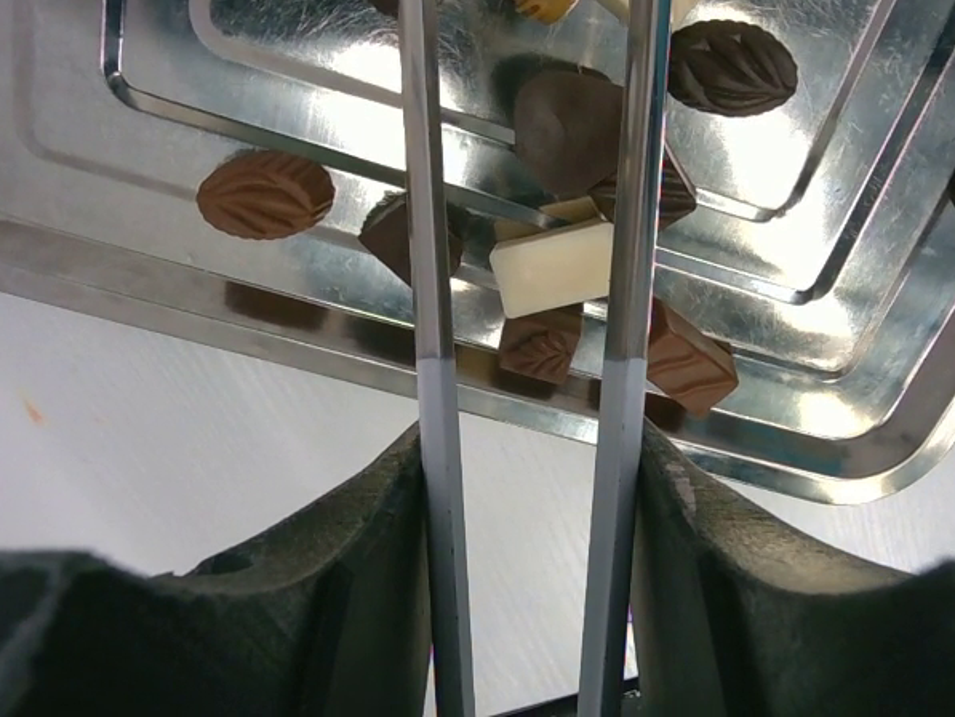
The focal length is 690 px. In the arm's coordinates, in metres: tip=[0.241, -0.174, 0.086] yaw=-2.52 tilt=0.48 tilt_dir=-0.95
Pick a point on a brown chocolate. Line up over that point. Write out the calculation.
Brown chocolate: at (264, 197)
Spot straight below the gripper: (534, 317)
Offset right in the image ≈ -0.073 m
Offset up in the image ≈ 0.037 m
Image right, in the arm's axes = (cos(yaw), sin(yaw)) = (cos(-2.52), sin(-2.52)) = (-0.813, -0.582)
Image up, in the arm's axes = (-sin(yaw), cos(yaw)) = (0.582, -0.813)
Move = offset right × image right + offset up × image up = -0.073 × (-0.813, -0.582) + 0.037 × (0.582, -0.813) = (0.081, 0.012) m
New position = tip + move = (0.241, -0.174) + (0.081, 0.012) = (0.322, -0.162) m
Length of the move = √(0.081² + 0.012²) = 0.082 m
Lined up already (within 0.02 m)? 0.082 ≥ 0.02, so no
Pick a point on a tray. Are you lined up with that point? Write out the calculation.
Tray: at (75, 72)
Spot straight below the gripper: (534, 317)
Offset right in the image ≈ -0.125 m
Offset up in the image ≈ 0.069 m
Image right, in the arm's axes = (cos(yaw), sin(yaw)) = (cos(-2.52), sin(-2.52)) = (-0.813, -0.582)
Image up, in the arm's axes = (-sin(yaw), cos(yaw)) = (0.582, -0.813)
Move = offset right × image right + offset up × image up = -0.125 × (-0.813, -0.582) + 0.069 × (0.582, -0.813) = (0.142, 0.017) m
New position = tip + move = (0.241, -0.174) + (0.142, 0.017) = (0.383, -0.157) m
Length of the move = √(0.142² + 0.017²) = 0.143 m
Lined up (within 0.02 m)? 0.143 ≥ 0.02, so no
